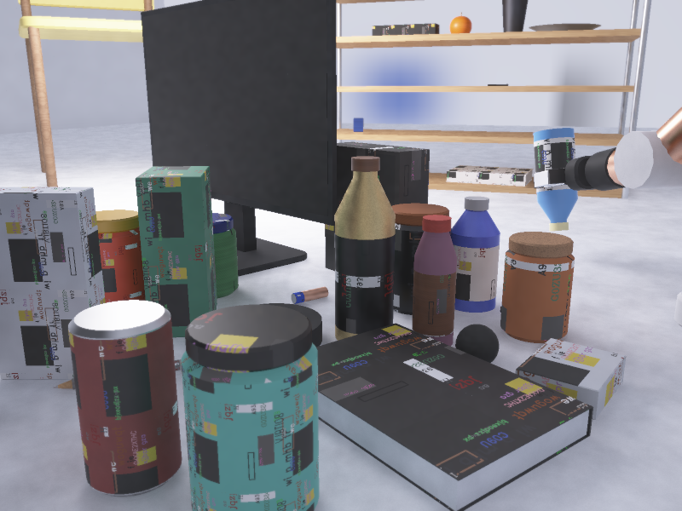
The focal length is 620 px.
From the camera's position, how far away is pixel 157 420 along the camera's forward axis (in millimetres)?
419

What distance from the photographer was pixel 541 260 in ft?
2.148

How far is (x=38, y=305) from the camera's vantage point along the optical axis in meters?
0.577

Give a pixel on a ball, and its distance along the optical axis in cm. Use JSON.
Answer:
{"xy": [478, 341], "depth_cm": 60.1}

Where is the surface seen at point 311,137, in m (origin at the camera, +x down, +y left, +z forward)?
(-0.159, 0.040, 0.838)

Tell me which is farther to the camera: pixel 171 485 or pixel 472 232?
pixel 472 232

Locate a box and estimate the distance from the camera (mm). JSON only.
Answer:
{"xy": [177, 241], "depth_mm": 670}

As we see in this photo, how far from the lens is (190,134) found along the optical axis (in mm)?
1064

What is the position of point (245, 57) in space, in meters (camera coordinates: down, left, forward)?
(-0.291, 0.140, 0.912)

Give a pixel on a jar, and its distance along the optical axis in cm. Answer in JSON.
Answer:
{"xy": [537, 286], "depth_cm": 66.0}

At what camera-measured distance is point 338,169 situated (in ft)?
2.969

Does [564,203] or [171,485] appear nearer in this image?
[171,485]

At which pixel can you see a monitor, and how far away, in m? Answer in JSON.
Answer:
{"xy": [248, 109], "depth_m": 0.930}

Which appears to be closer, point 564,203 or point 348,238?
point 348,238

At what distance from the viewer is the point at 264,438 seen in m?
0.360

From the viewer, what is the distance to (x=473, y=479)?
413mm

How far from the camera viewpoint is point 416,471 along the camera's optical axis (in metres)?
0.434

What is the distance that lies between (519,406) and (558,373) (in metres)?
0.077

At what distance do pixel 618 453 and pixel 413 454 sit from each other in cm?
16.7

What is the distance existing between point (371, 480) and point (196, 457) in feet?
0.435

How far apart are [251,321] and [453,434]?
175mm
